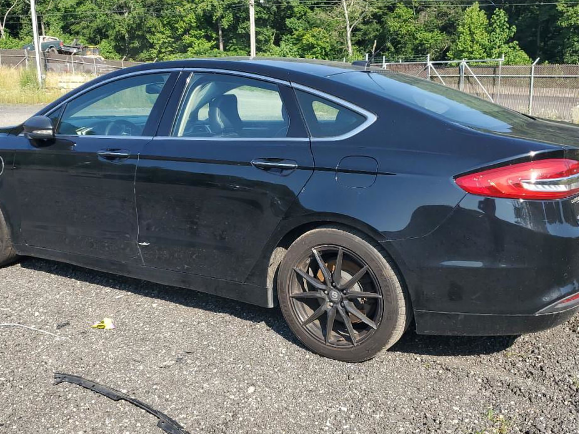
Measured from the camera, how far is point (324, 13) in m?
60.0

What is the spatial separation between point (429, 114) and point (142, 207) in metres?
1.87

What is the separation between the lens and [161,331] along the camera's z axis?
3978 millimetres

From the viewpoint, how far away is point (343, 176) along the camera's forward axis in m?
3.35

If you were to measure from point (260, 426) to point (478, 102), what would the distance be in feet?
8.05

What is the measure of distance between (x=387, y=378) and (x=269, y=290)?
836mm

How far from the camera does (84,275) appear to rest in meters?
5.05

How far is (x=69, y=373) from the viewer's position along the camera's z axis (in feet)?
11.3

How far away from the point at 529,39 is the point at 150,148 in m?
69.7

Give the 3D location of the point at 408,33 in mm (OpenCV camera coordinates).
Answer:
(11739, -18131, 63041)

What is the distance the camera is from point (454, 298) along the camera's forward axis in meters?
3.18

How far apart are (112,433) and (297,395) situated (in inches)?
35.7

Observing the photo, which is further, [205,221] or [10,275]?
[10,275]

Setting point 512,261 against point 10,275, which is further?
point 10,275

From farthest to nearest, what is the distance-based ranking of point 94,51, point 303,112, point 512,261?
point 94,51
point 303,112
point 512,261

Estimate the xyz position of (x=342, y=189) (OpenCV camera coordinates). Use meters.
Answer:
(0.28, -0.14, 3.34)

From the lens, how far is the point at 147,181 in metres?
3.99

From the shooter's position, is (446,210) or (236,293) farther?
(236,293)

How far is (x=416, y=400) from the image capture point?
315cm

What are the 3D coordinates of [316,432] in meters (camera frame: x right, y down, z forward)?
(0.12, 0.97, 2.90)

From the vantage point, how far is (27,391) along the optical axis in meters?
3.25

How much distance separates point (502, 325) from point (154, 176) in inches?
86.6

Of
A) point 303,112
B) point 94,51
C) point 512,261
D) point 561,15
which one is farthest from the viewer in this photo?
point 94,51
